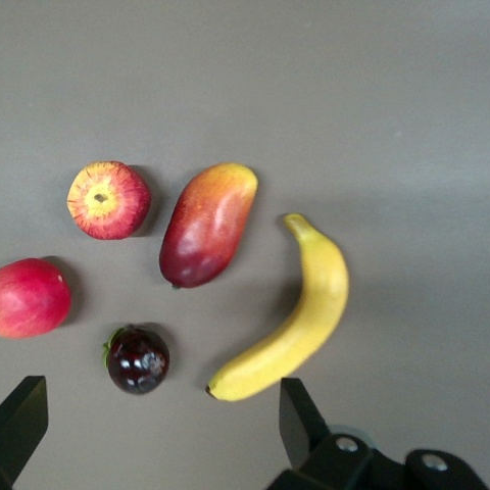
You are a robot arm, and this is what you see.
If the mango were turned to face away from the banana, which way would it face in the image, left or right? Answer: left
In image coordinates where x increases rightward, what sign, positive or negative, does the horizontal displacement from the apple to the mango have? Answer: positive
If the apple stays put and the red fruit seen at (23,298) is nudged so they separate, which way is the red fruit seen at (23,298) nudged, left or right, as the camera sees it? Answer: left
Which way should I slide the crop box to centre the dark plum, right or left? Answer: left
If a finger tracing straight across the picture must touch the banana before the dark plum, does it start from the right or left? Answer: right
